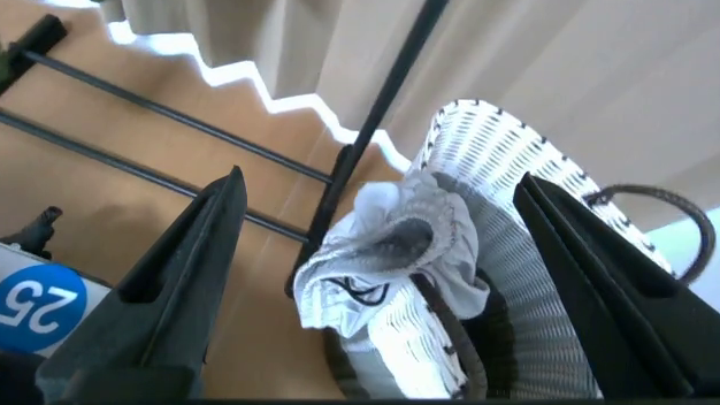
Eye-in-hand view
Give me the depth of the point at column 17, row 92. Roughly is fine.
696 mm
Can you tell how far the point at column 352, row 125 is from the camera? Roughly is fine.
909 mm
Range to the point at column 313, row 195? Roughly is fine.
809 mm
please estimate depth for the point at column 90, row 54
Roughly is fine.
760 mm
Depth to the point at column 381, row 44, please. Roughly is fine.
724 mm
